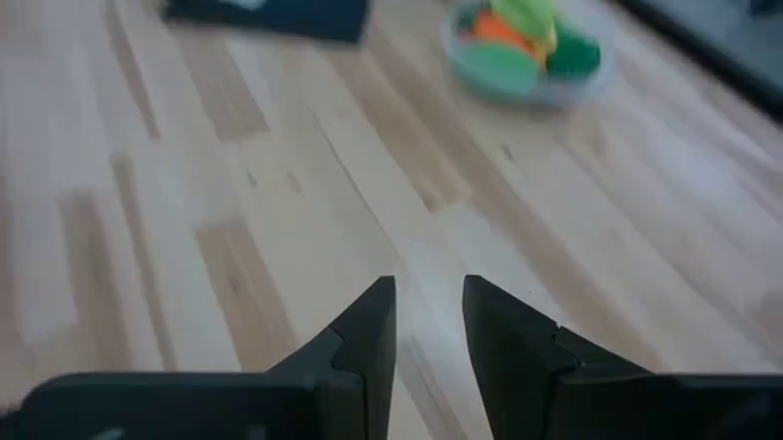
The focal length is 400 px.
Before grasping the tupperware at (529,47), what lateral and vertical alignment move is needed (cm)?

Right by 12.8 centimetres and up by 8.2 centimetres

The tupperware at (529,47) — how far ahead of the fingertips along the approach axis (cm)?

35.0 centimetres

